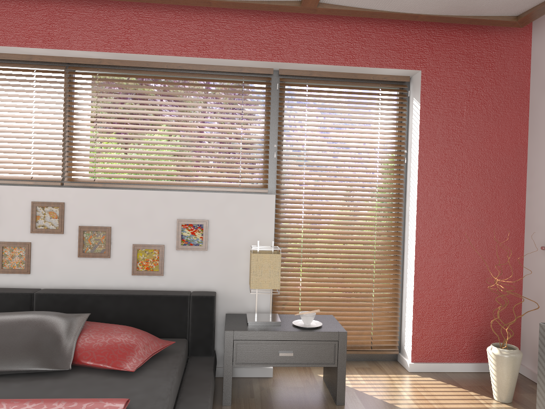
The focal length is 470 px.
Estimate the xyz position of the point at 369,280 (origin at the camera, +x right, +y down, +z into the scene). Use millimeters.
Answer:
(707, 559, 3454)

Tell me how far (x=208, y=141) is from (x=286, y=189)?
66cm

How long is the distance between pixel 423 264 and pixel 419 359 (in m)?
0.66

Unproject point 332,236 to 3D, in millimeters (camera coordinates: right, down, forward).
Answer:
(436, 230, 3434)

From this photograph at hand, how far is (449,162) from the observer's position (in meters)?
3.31

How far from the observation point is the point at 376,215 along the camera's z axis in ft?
11.3

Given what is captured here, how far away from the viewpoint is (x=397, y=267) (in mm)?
3472

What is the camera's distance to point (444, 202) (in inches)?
130

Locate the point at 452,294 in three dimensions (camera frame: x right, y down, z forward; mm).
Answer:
(1264, 635, 3320)

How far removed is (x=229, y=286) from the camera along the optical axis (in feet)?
10.1

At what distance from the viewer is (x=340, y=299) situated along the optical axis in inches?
136

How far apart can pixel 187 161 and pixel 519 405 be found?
8.61ft

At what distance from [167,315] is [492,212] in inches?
91.6

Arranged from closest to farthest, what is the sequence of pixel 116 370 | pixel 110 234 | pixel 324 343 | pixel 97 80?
1. pixel 116 370
2. pixel 324 343
3. pixel 110 234
4. pixel 97 80

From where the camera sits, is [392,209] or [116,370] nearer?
[116,370]

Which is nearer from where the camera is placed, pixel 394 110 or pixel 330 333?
pixel 330 333

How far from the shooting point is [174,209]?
3.05 meters

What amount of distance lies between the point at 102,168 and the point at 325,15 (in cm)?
188

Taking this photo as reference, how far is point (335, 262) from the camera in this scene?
3419 mm

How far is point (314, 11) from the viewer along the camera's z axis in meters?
2.98

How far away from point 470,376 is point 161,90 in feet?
9.65

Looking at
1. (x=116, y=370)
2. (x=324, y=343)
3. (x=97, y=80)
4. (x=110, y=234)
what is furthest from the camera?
(x=97, y=80)

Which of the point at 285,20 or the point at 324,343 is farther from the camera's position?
the point at 285,20
